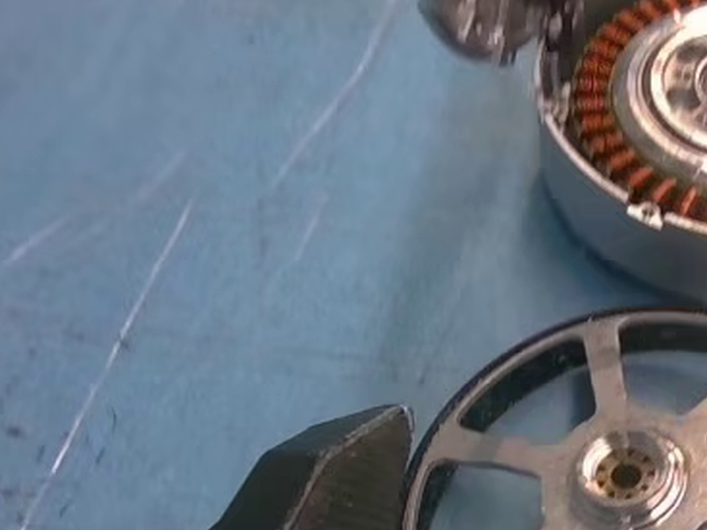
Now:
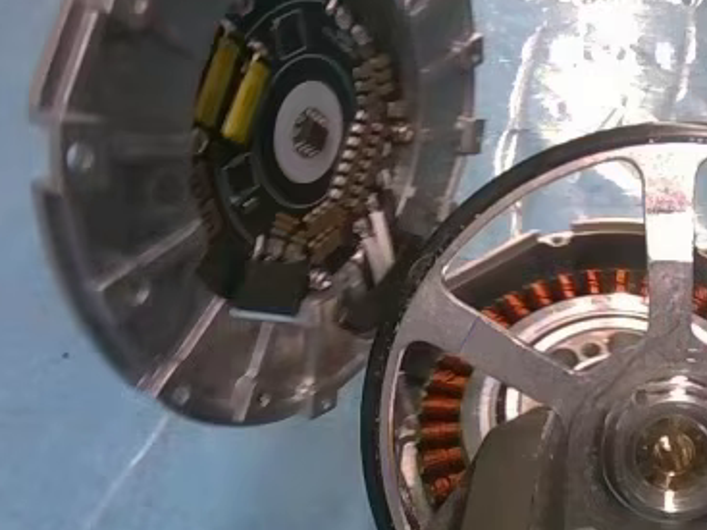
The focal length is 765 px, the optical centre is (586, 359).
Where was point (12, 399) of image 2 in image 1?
[212, 73]
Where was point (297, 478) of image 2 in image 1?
[452, 151]
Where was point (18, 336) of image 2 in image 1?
[210, 24]
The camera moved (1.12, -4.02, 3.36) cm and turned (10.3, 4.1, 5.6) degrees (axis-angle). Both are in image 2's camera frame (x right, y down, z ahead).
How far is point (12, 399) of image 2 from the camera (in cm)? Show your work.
Same point in image 1: (212, 73)
Lens distortion: too large to triangulate
Depth by eye: about 17.7 cm
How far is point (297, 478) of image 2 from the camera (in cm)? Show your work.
Same point in image 1: (452, 151)
Lens distortion: small
With the camera's turn undone = (452, 151) rotated by (-10.3, -4.1, -5.6) degrees = (387, 307)
Parallax in y = 307 - 478 = -171 px
Pixels from centre = 307 - 359 = -52 px
Depth = (focal length * move down - pixels from centre * move ahead) / parallax = (765 * (-4.02) - (-52) * 3.36) / (-171) = (-3075.3 - (-174.72)) / (-171) = -2900.58 / (-171) = 17.0 cm
